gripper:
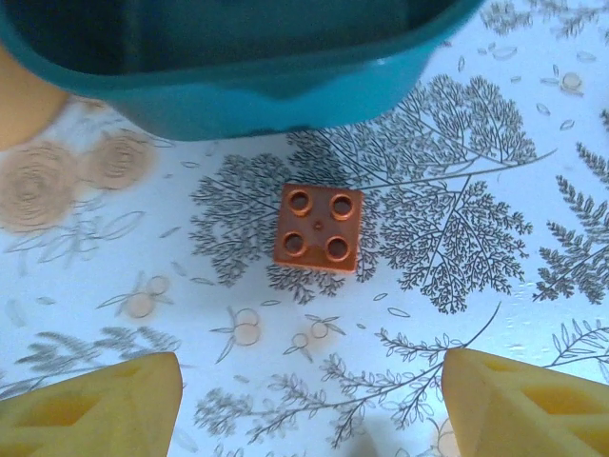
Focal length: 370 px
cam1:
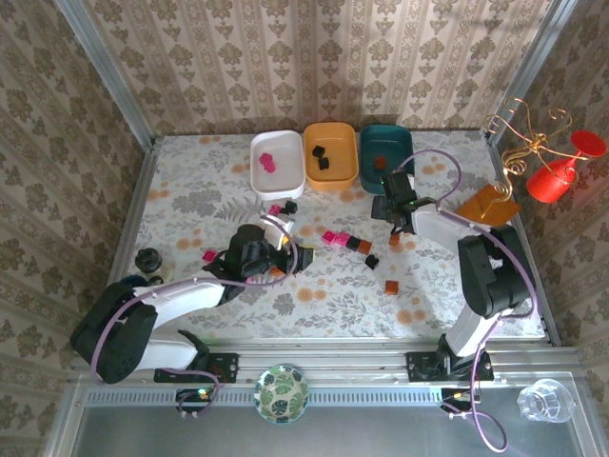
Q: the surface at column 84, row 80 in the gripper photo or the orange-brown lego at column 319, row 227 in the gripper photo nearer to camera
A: The surface at column 84, row 80 in the gripper photo is nearer the lens.
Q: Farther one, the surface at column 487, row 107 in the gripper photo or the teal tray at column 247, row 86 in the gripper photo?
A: the surface at column 487, row 107 in the gripper photo
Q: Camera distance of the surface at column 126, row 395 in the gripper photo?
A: The camera is 69 mm from the surface at column 126, row 395 in the gripper photo.
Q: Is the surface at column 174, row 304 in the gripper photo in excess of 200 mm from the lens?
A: No.
